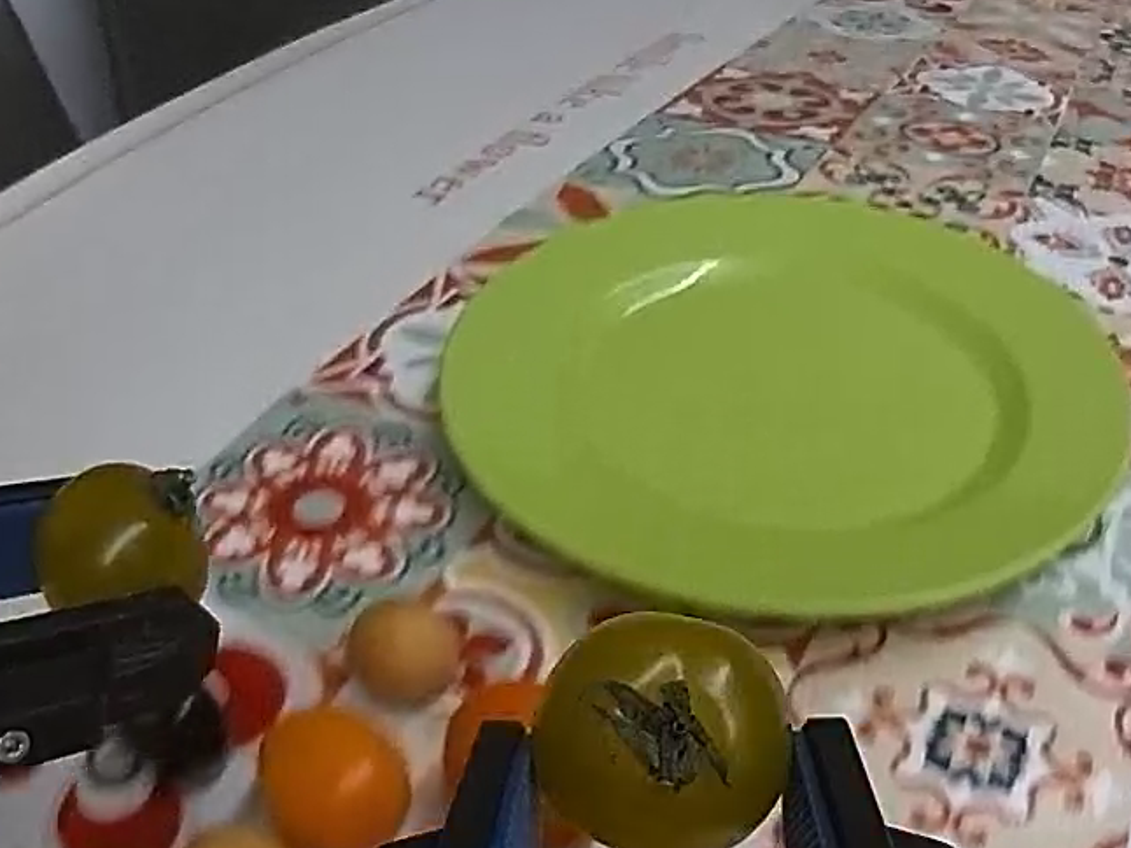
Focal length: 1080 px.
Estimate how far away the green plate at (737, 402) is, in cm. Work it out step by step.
True size ≈ 21.3 cm
Edges: (442, 406), (1130, 406)
Apparent size = 1130 - 442 = 688 px
Distance = focal length * true size / apparent size = 1080 * 21.3 / 688 = 33.4 cm
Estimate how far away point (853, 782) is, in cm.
10.6
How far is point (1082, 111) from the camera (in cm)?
56.9
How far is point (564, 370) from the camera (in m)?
0.351
